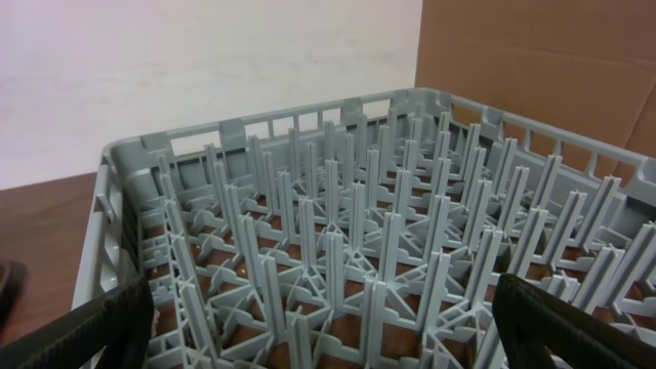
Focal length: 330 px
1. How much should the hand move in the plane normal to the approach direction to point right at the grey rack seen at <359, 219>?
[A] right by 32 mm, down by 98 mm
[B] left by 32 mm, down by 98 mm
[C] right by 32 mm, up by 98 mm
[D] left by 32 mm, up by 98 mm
[A] right by 32 mm, down by 98 mm
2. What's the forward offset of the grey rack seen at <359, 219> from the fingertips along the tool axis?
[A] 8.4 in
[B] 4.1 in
[A] 8.4 in
